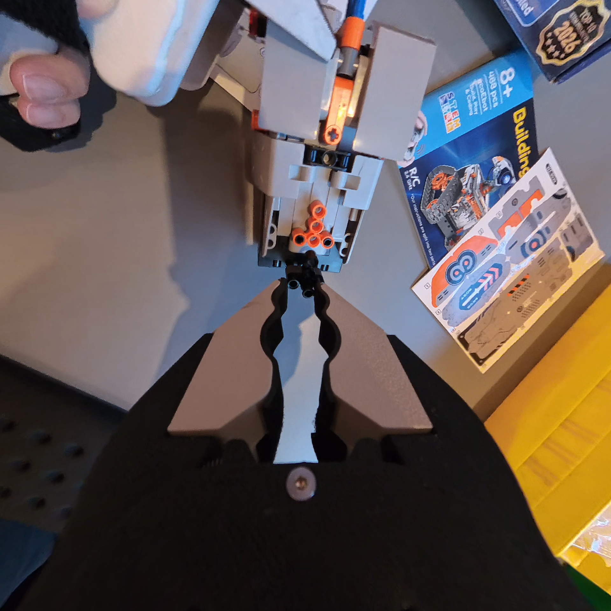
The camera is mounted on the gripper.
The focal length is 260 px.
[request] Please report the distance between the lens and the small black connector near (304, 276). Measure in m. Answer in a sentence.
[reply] The z-distance from the camera to the small black connector near (304, 276) is 0.143m.
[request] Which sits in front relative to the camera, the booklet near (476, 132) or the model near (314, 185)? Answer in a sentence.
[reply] Of the booklet near (476, 132) and the model near (314, 185), nearest the camera position is the model.
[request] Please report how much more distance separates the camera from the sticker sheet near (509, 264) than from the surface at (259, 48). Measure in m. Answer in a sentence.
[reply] Measured from the camera, the sticker sheet near (509, 264) sits behind the surface at (259, 48) by 0.077m.
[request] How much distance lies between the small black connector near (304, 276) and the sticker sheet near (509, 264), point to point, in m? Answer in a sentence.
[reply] Measured in 3D, the distance from the small black connector near (304, 276) to the sticker sheet near (509, 264) is 0.213m.
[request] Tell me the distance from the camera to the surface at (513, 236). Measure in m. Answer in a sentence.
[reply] The surface at (513, 236) lies at roughly 0.231m from the camera.
